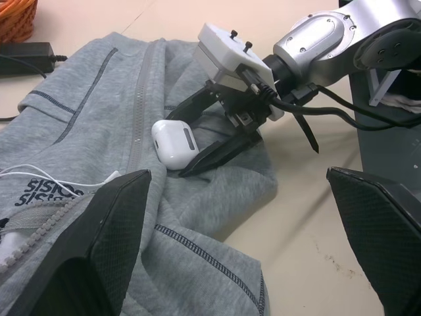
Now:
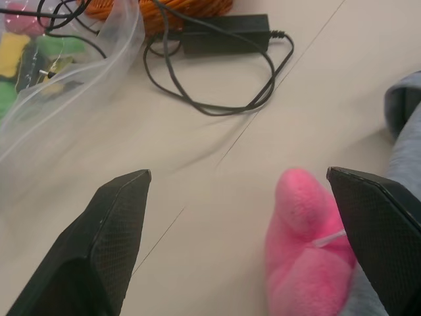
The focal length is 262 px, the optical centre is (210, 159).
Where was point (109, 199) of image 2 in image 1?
on the gripper
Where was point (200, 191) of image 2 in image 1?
out of view
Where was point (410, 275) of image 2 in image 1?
on the gripper
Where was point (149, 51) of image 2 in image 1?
out of view
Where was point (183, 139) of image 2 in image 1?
out of view
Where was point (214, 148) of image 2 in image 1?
out of view
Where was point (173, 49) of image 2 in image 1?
out of view
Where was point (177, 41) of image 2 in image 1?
out of view
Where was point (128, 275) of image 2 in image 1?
on the gripper
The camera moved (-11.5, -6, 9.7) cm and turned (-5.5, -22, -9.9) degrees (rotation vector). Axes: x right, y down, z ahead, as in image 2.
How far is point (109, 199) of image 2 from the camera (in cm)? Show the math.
In image 1: it moves with the camera, so can't triangulate
Estimated depth ≈ 7.0 cm
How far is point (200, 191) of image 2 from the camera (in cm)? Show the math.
In image 1: out of view, so can't triangulate
Estimated depth ≈ 23.7 cm
